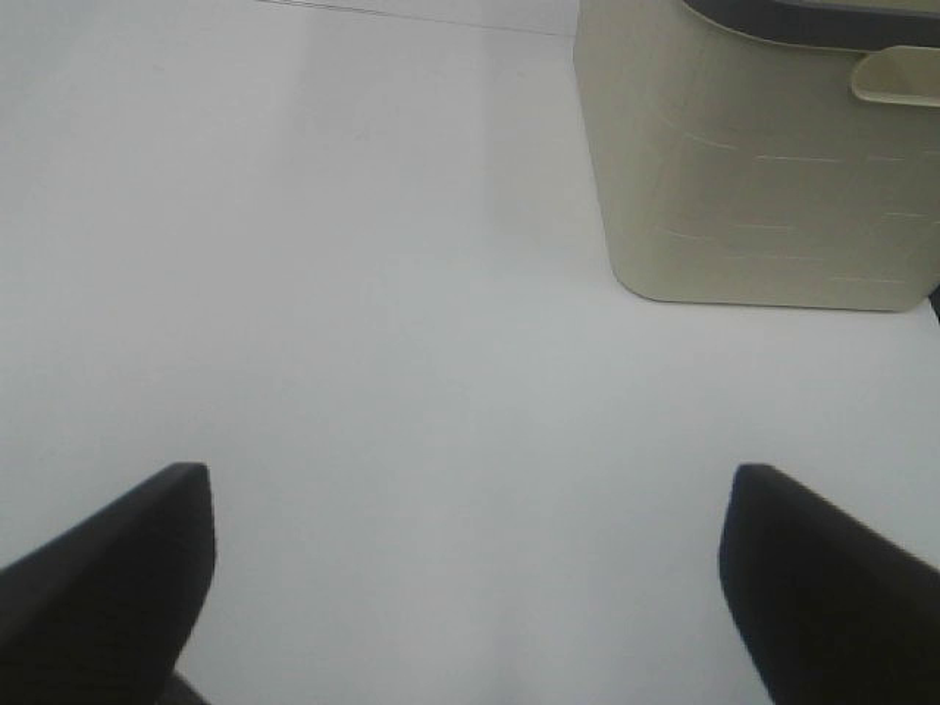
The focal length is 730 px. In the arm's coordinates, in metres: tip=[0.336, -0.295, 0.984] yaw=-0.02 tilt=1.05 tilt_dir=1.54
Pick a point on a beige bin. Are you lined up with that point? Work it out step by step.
Beige bin: at (749, 178)
Going straight down, the gripper lands: below the picture
Offset right in the picture ≈ 0.154 m
Offset up in the picture ≈ 0.251 m
Picture right, in the arm's axes = (cos(yaw), sin(yaw)) = (cos(-0.02), sin(-0.02)) = (1.000, -0.020)
Picture up, in the arm's axes = (-sin(yaw), cos(yaw)) = (0.020, 1.000)
Move = offset right × picture right + offset up × picture up = 0.154 × (1.000, -0.020) + 0.251 × (0.020, 1.000) = (0.159, 0.248) m
Goal = tip + move = (0.336, -0.295) + (0.159, 0.248) = (0.495, -0.047) m
Distance to move = √(0.159² + 0.248²) = 0.295 m
Lined up (within 0.02 m)? 0.295 ≥ 0.02, so no
